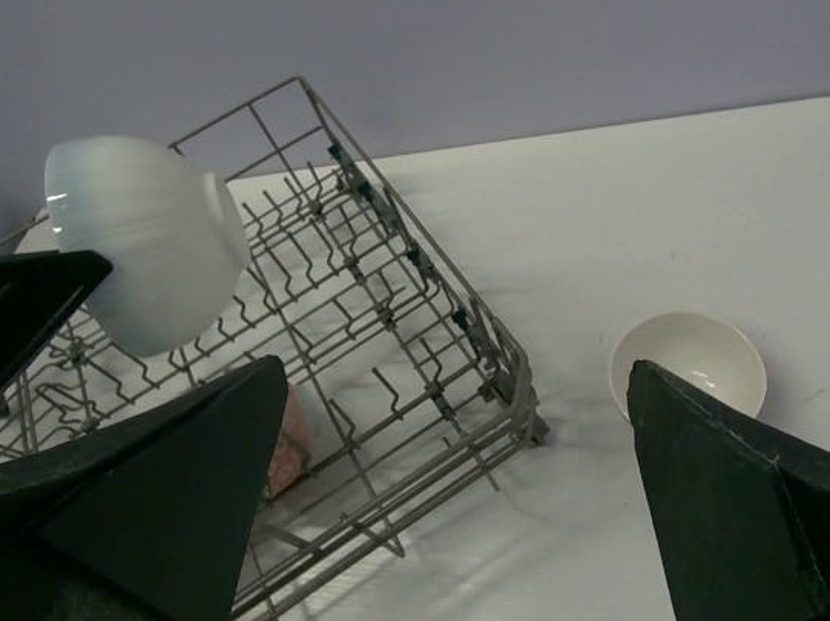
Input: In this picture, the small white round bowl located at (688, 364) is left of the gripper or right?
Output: Relative to the gripper, the small white round bowl located at (688, 364) is on the right.
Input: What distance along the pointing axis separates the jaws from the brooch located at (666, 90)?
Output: I can't tell, because I don't see any brooch.
